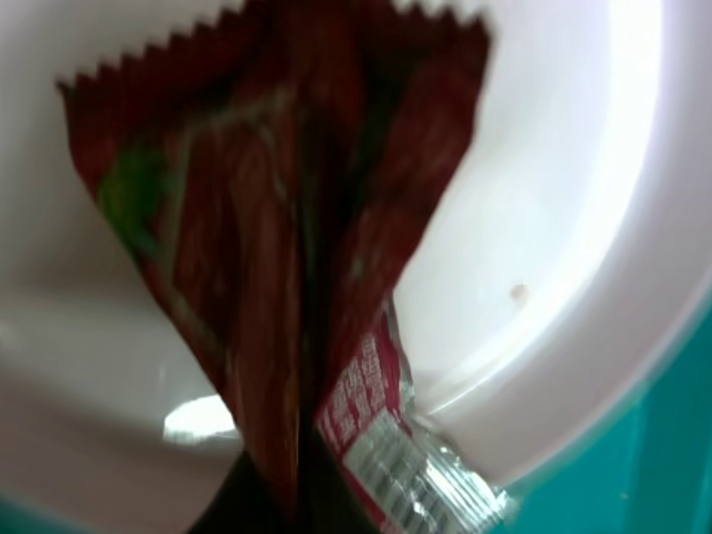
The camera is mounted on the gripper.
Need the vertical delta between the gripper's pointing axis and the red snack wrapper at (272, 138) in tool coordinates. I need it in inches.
up 2
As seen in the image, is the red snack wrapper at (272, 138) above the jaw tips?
yes
